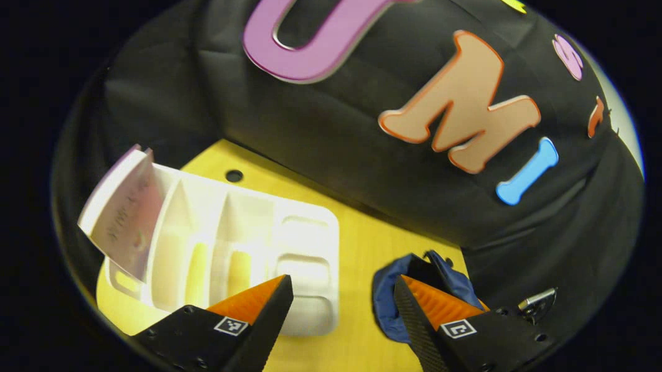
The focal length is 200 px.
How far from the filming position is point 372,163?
1.438ft

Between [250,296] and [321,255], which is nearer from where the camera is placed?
[250,296]

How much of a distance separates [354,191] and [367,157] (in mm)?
140

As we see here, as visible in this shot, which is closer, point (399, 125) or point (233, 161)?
point (399, 125)

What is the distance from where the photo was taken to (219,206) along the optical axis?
278 millimetres

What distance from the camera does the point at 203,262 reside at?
31.5cm

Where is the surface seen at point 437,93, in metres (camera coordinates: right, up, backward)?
(0.173, 0.182, -0.267)

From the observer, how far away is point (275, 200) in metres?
0.309

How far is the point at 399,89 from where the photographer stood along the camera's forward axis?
28.8cm

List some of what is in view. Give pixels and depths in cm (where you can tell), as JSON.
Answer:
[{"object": "white bookshelf", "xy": [242, 241], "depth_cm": 38.3}, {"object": "pink book", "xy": [127, 220]}]

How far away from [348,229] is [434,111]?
420 mm

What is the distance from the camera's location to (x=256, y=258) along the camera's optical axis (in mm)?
396

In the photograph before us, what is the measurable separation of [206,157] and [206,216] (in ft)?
1.063

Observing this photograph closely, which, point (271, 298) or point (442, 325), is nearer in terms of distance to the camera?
point (442, 325)

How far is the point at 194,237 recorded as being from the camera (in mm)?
326

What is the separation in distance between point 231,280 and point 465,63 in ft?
2.076

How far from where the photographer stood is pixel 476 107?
255 mm

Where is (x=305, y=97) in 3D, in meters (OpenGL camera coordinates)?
(-0.053, 0.192, -0.348)
